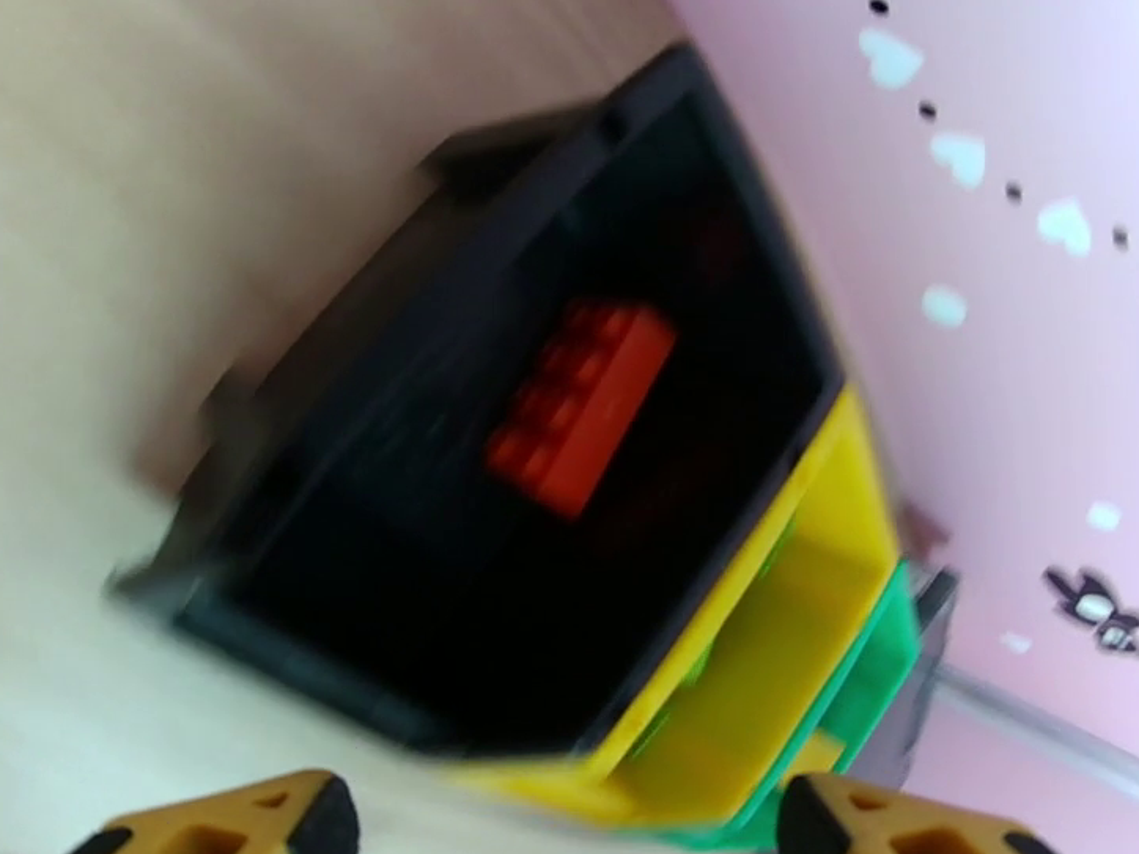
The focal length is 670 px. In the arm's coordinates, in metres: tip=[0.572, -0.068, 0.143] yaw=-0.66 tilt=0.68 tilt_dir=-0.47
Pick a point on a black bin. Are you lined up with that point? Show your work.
Black bin: at (323, 653)
Going straight down, the gripper lands at: (299, 529)
Offset right in the picture ≈ -0.010 m (measured in the arm's xy plane; from this camera angle, the point appears right of the landing spot)
Offset up in the picture ≈ -0.017 m
Picture right, in the arm's axes = (cos(yaw), sin(yaw)) = (cos(-0.66), sin(-0.66)) = (0.790, -0.613)
Picture up, in the arm's axes = (-sin(yaw), cos(yaw)) = (0.613, 0.790)
Move = offset right * picture right + offset up * picture up = -0.010 * (0.790, -0.613) + (-0.017) * (0.613, 0.790) = (-0.018, -0.007) m
Goal = tip + move = (0.572, -0.068) + (-0.018, -0.007) = (0.554, -0.075) m
Distance to move = sqrt((-0.018)^2 + (-0.007)^2) = 0.019 m
Lined up (within 0.02 m)? 0.019 < 0.02, so yes
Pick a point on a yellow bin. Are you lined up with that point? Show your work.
Yellow bin: at (809, 601)
Going straight down, the gripper lands at: (299, 529)
Offset right in the picture ≈ 0.195 m
Offset up in the picture ≈ -0.069 m
Picture right, in the arm's axes = (cos(yaw), sin(yaw)) = (cos(-0.66), sin(-0.66)) = (0.790, -0.613)
Picture up, in the arm's axes = (-sin(yaw), cos(yaw)) = (0.613, 0.790)
Move = offset right * picture right + offset up * picture up = 0.195 * (0.790, -0.613) + (-0.069) * (0.613, 0.790) = (0.112, -0.174) m
Goal = tip + move = (0.572, -0.068) + (0.112, -0.174) = (0.684, -0.242) m
Distance to move = sqrt(0.112^2 + (-0.174)^2) = 0.207 m
Lined up (within 0.02 m)? 0.207 >= 0.02, so no
